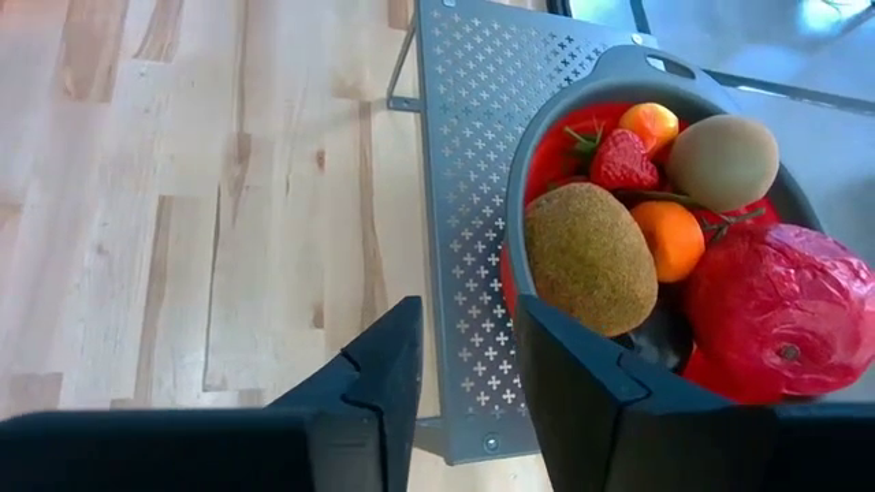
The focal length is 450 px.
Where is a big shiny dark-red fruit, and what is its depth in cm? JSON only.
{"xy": [779, 308], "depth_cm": 18.5}
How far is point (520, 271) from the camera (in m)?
0.183
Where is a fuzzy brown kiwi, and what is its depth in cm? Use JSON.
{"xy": [588, 257], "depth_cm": 18.7}
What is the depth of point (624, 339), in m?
0.226
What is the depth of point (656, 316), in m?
0.227
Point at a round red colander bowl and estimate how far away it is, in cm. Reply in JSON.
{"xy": [600, 82], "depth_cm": 23.4}
